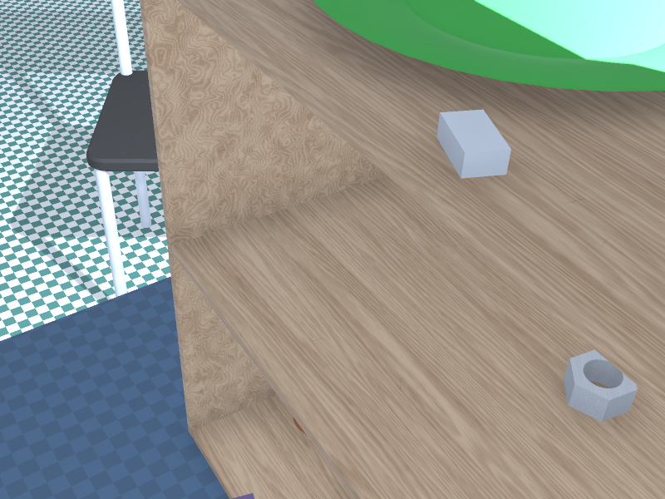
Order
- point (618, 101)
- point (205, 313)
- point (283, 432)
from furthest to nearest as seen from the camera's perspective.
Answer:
point (283, 432) → point (205, 313) → point (618, 101)

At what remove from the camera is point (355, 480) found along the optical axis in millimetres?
473

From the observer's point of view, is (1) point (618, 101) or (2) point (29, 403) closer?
(1) point (618, 101)

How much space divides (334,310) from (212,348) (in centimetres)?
18.3

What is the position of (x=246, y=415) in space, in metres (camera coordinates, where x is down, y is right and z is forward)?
(0.160, -0.083, 0.794)

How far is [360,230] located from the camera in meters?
0.662

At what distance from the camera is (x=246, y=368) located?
76.9 cm

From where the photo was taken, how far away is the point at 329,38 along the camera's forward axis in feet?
1.368

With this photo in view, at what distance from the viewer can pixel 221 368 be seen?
2.458 feet

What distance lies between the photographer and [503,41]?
0.412 m

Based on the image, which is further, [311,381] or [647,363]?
[311,381]

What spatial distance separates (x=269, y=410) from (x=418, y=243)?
255 mm

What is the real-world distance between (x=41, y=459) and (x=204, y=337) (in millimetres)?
198

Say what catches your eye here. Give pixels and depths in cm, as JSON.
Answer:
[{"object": "block", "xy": [473, 144], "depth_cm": 31.6}, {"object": "nut", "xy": [593, 395], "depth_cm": 50.7}]

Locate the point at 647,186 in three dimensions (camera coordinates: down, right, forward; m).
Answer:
(-0.024, 0.122, 0.319)

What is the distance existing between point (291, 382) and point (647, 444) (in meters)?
0.223

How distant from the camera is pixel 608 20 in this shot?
43.8 centimetres

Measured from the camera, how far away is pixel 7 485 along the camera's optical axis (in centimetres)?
73.1
